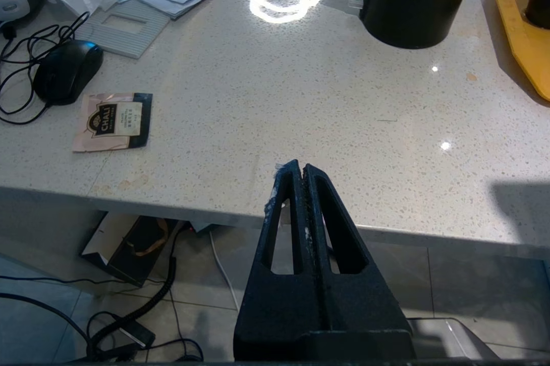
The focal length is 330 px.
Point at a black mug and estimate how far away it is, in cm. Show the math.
Location: (409, 23)
Endpoints: (363, 24), (451, 24)
Span in pixels = 451 − 363 = 88 px
True span ≈ 12.2 cm
Distance from the camera = focal length × true span / span in pixels = 330 × 12.2 / 88 = 45.7 cm
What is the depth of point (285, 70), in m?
0.469
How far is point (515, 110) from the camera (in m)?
0.431
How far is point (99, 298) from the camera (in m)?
1.153
